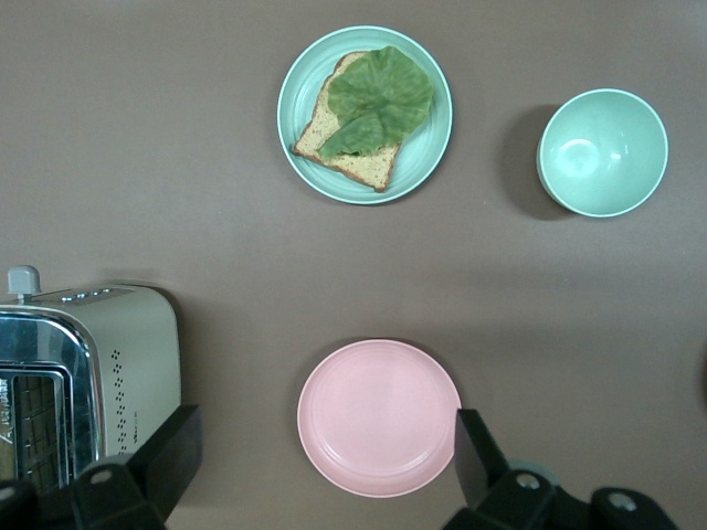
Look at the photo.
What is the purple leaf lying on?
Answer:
The leaf is green, and it's on a slice of bread.
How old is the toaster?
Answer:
I can't tell the toaster's age from a photo.
How far should the end effector advance along its axis to be level with the pink plate seen at 379,415?
Answer:
About 36.3 centimeters along the axis.
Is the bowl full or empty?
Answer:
It's empty.
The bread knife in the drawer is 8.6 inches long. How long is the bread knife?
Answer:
8.6 inches
Compared with the jaws, is the pink plate seen at 379,415 on the left or the right?
Answer:
Looks like right.
